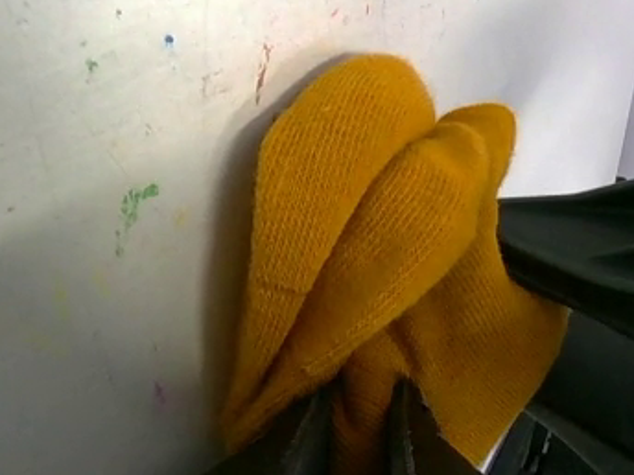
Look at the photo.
Q1. Depth of the mustard sock from the viewer (inches)? A rough figure will do.
A1. 5

